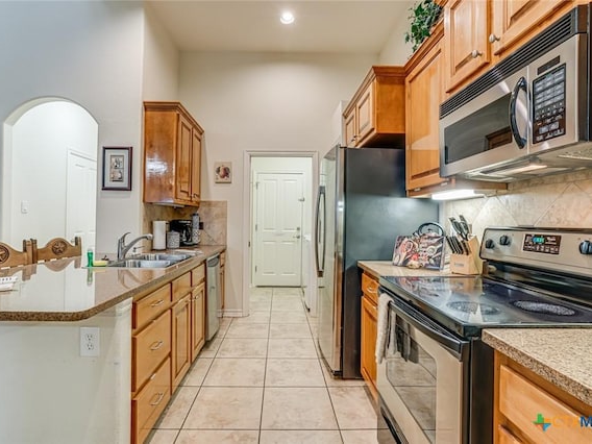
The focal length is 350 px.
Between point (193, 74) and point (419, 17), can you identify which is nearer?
point (419, 17)

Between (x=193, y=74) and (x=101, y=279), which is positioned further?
(x=193, y=74)

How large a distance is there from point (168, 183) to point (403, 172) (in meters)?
2.05

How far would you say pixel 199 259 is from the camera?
115 inches

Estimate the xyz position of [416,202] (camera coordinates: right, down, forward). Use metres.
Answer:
(0.88, -0.14, 2.62)

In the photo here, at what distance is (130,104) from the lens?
10.5 ft

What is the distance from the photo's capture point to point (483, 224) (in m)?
2.11

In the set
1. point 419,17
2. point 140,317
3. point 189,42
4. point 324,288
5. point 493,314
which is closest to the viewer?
point 493,314

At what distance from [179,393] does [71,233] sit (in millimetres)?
3122

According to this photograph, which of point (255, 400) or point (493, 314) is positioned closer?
point (493, 314)

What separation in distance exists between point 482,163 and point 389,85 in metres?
1.28

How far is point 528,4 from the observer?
125 cm

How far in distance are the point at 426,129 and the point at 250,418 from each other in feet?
6.71

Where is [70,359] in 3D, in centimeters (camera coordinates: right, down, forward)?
(-93, 56, 144)

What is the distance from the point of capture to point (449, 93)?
1.85 metres

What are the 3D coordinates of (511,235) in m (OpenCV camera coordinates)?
(1.03, 0.06, 1.72)

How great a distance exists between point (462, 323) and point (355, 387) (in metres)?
1.72

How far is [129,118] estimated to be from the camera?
10.5 ft

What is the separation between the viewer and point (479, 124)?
1507mm

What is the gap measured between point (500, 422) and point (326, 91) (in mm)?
4036

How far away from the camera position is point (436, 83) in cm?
205

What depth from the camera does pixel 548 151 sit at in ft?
3.76

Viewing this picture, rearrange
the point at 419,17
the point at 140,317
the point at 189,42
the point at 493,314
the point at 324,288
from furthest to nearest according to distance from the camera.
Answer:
1. the point at 189,42
2. the point at 324,288
3. the point at 419,17
4. the point at 140,317
5. the point at 493,314
